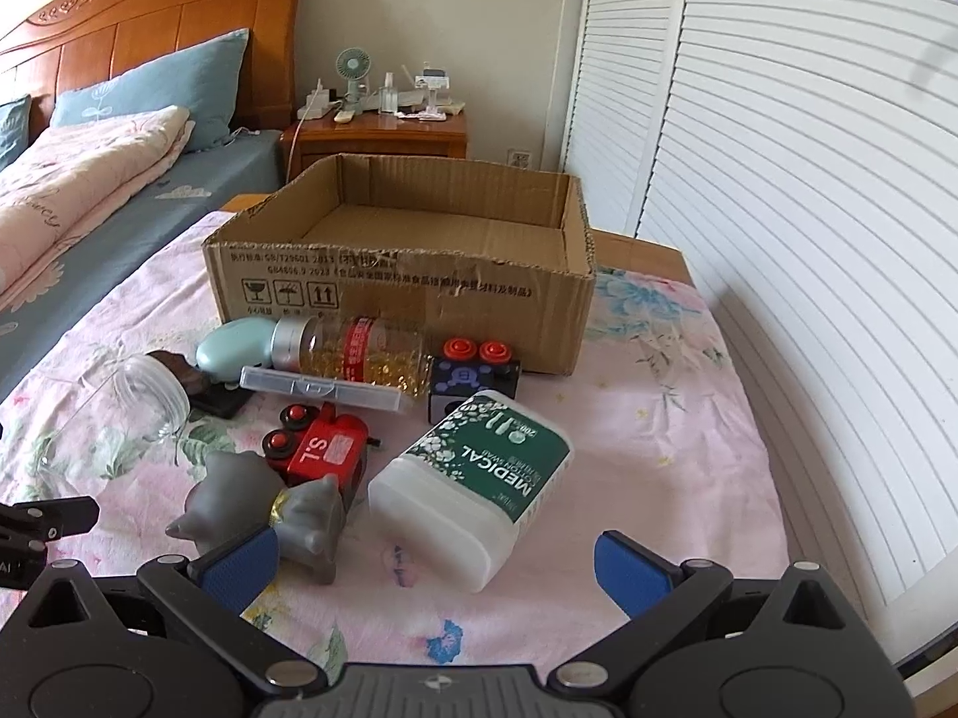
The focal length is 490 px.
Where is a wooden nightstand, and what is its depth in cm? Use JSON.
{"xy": [376, 133], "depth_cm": 105.4}
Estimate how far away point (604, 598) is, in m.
0.208
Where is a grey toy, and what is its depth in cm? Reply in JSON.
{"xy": [240, 490], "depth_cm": 19.5}
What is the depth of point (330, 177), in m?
0.452
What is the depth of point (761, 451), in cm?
27.3
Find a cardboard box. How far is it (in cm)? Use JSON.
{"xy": [496, 285], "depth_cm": 27.4}
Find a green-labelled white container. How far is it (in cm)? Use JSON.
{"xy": [460, 496], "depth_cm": 19.8}
